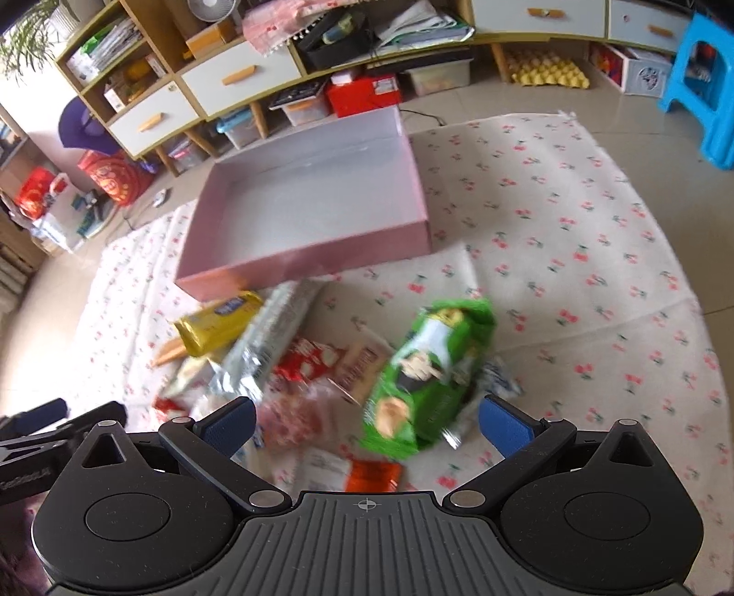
the pink box depth estimate ... 14.1 inches
measured depth of the cherry-print cloth at pixel (539, 226) ... 10.8 inches
grip width for the green bag ... 2.1 inches
depth to the green bag ... 7.6 inches
